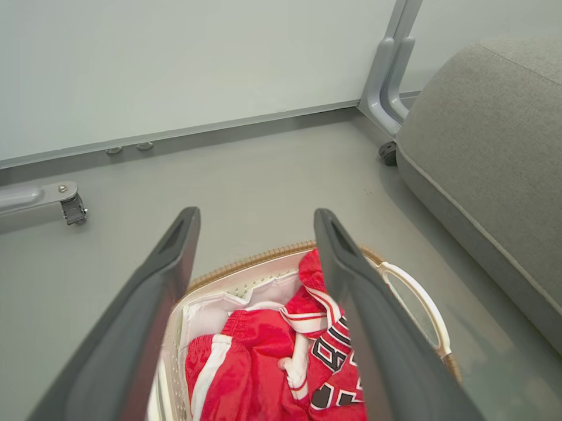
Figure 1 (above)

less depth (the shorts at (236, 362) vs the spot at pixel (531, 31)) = The shorts at (236, 362)
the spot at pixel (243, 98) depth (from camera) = 632mm
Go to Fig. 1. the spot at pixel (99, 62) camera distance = 449mm
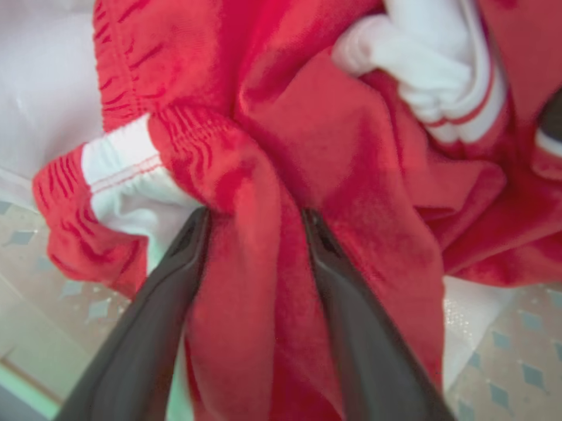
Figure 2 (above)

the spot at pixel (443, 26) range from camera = 80mm
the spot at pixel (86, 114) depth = 96mm
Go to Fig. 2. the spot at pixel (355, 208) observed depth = 102mm
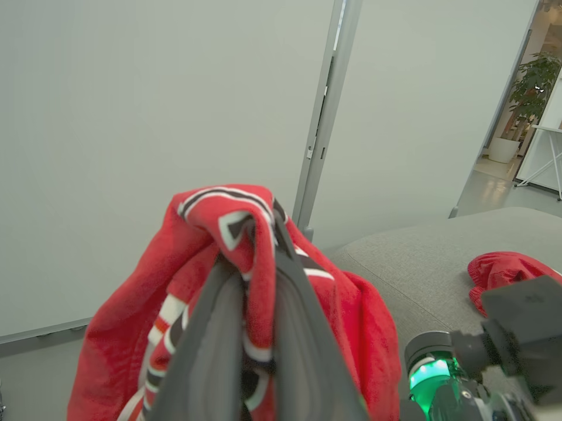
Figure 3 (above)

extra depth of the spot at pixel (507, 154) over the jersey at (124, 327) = 4175mm
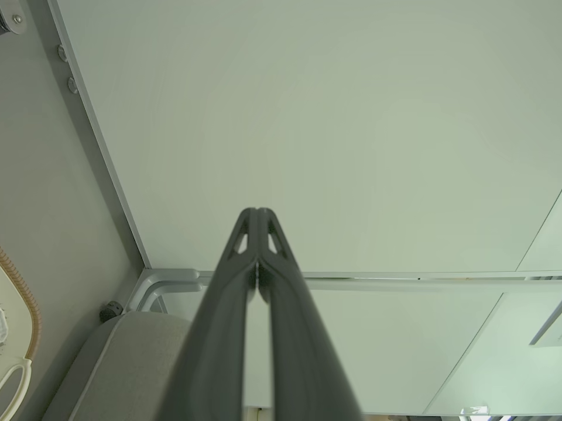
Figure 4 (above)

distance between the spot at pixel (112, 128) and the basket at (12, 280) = 407mm
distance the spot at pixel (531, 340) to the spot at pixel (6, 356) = 1535mm
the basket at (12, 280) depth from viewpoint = 348mm
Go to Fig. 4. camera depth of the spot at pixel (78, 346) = 668mm
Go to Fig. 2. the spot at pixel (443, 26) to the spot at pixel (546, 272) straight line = 84mm
